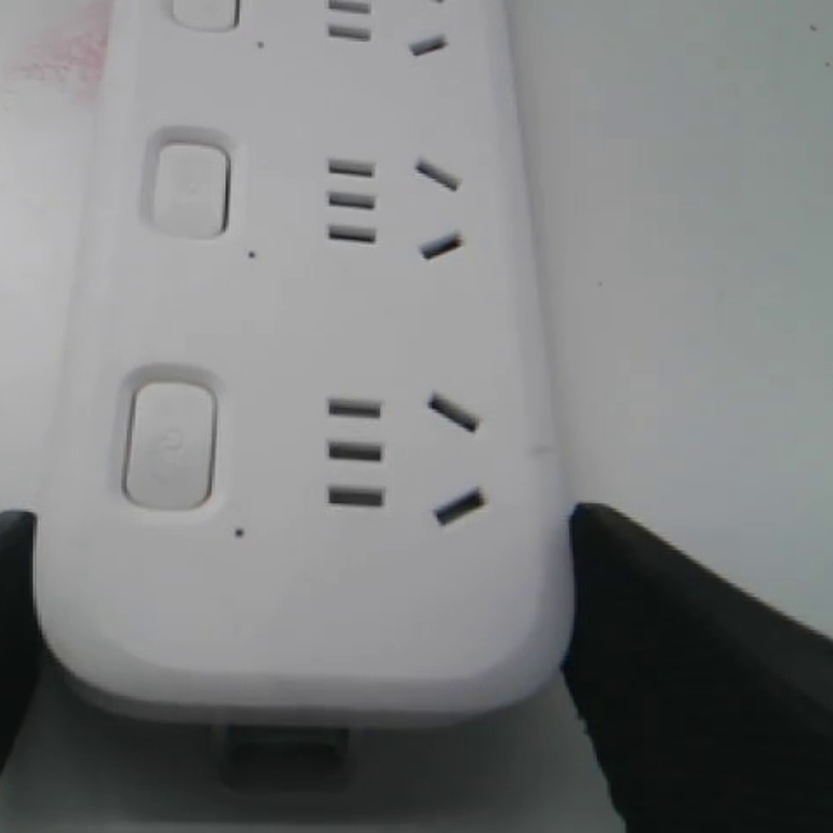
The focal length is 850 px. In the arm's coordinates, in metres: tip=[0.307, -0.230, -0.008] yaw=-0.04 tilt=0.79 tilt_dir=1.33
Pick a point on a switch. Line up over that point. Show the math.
Switch: at (176, 412)
Going straight down, the gripper lands at: (305, 605)
Error right in the image ≈ -0.021 m
Error up in the image ≈ 0.020 m
Image right, in the arm's axes = (cos(yaw), sin(yaw)) = (cos(-0.04), sin(-0.04)) = (0.999, -0.040)
Image up, in the arm's axes = (-sin(yaw), cos(yaw)) = (0.040, 0.999)
Move = error right × image right + error up × image up = -0.021 × (0.999, -0.040) + 0.020 × (0.040, 0.999) = (-0.020, 0.021) m
Goal = tip + move = (0.307, -0.230) + (-0.020, 0.021) = (0.287, -0.209) m
Length of the move = √((-0.020)² + 0.021²) = 0.029 m
Already lined up (within 0.02 m)? 0.029 ≥ 0.02, so no
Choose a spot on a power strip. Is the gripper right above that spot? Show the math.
Power strip: at (302, 524)
Going straight down, the gripper lands at: (305, 605)
Error right in the image ≈ -0.005 m
Error up in the image ≈ 0.006 m
Image right, in the arm's axes = (cos(yaw), sin(yaw)) = (cos(-0.04), sin(-0.04)) = (0.999, -0.040)
Image up, in the arm's axes = (-sin(yaw), cos(yaw)) = (0.040, 0.999)
Move = error right × image right + error up × image up = -0.005 × (0.999, -0.040) + 0.006 × (0.040, 0.999) = (-0.005, 0.006) m
Goal = tip + move = (0.307, -0.230) + (-0.005, 0.006) = (0.302, -0.224) m
Length of the move = √((-0.005)² + 0.006²) = 0.008 m
Lined up (within 0.02 m)? 0.008 < 0.02, so yes
